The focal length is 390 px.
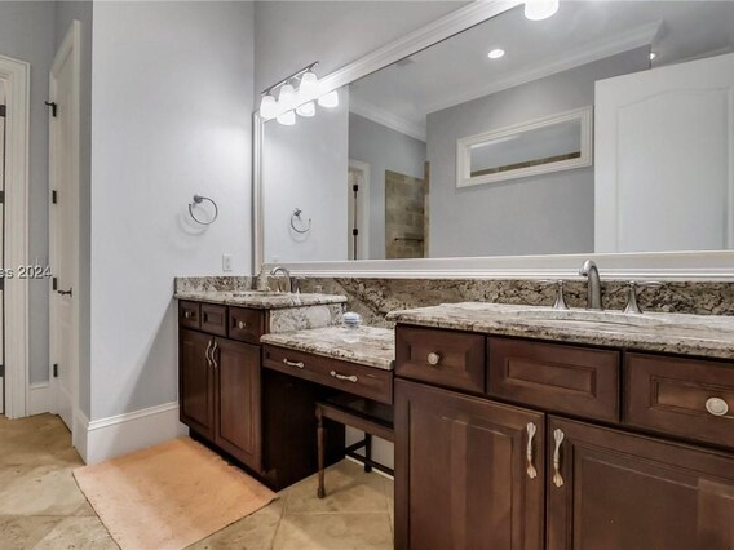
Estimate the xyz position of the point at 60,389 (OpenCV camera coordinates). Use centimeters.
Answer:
(-225, 84, 287)

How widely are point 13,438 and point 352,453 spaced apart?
7.23ft

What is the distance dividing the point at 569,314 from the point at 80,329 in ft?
8.40

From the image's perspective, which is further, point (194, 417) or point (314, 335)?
point (194, 417)

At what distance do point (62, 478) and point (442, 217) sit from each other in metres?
2.36

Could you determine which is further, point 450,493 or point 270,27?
point 270,27

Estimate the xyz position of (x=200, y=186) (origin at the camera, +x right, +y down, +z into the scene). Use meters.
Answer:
(-1.11, -0.59, 2.63)

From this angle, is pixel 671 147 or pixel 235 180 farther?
pixel 235 180

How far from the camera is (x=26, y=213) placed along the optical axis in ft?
9.23

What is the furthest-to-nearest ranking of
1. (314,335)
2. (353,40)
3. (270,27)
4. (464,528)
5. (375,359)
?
1. (270,27)
2. (353,40)
3. (314,335)
4. (375,359)
5. (464,528)

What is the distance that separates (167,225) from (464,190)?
1827mm

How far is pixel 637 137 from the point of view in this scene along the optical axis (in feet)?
4.61

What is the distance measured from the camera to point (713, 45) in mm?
1288

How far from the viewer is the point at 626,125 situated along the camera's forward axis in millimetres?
1424

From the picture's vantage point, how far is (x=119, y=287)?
2.28 meters

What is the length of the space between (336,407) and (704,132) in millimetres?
1692

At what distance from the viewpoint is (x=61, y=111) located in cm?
276

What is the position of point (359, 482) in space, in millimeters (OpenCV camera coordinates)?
(-37, 1067, 2025)

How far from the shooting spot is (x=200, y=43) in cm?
263

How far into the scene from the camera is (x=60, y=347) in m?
2.88

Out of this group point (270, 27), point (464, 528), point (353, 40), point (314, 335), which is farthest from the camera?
point (270, 27)

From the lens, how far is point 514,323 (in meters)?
1.08

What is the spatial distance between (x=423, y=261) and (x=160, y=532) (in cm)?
164
